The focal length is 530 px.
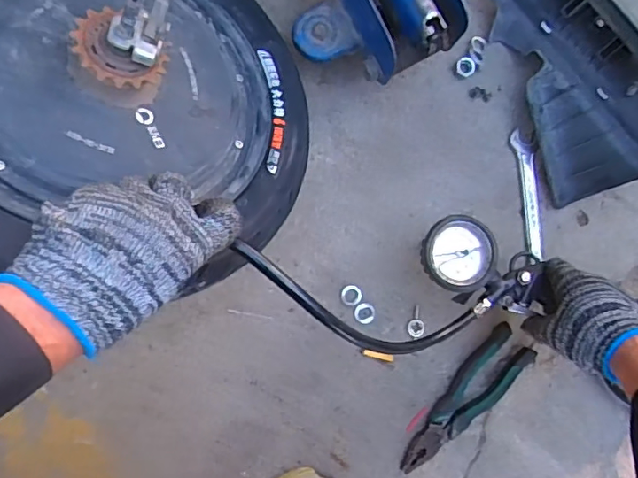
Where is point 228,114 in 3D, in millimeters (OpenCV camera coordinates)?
(-77, -107, 454)

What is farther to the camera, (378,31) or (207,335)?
(207,335)

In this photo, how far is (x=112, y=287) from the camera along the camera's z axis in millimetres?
313

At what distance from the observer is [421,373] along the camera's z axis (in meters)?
0.59

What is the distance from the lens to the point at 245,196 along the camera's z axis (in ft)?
1.46

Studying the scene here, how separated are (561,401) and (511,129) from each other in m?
0.32

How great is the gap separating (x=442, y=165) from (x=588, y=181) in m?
0.16

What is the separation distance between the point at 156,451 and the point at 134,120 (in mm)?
346

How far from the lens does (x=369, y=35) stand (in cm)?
48.5

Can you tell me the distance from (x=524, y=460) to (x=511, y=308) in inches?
8.34

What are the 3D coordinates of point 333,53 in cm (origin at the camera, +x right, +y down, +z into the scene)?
(1.5, -18.3, 51.8)

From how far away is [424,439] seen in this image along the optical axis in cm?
57.9

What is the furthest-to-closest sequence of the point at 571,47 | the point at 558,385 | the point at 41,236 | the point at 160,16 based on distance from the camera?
the point at 558,385 → the point at 571,47 → the point at 160,16 → the point at 41,236

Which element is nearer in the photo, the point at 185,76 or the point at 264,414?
the point at 185,76

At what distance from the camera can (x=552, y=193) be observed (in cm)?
58.3

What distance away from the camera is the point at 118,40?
14.56 inches

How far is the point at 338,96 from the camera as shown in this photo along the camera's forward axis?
0.57 m

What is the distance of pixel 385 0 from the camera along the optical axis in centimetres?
46.1

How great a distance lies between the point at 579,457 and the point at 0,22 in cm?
70.8

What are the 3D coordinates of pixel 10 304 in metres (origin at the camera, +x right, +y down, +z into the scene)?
(-0.165, 0.035, 0.289)

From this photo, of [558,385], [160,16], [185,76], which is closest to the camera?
[160,16]

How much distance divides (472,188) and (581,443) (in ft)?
1.06

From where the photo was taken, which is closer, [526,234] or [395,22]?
[395,22]
